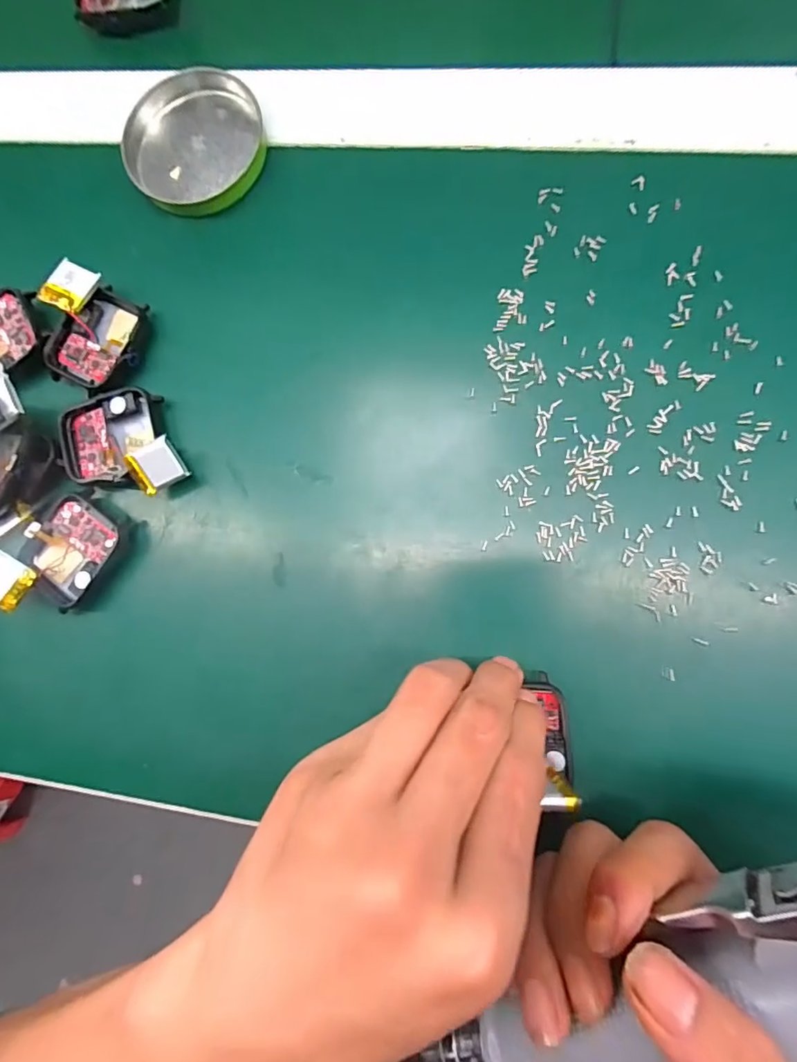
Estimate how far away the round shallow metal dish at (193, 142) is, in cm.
23.8
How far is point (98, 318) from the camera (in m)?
0.218
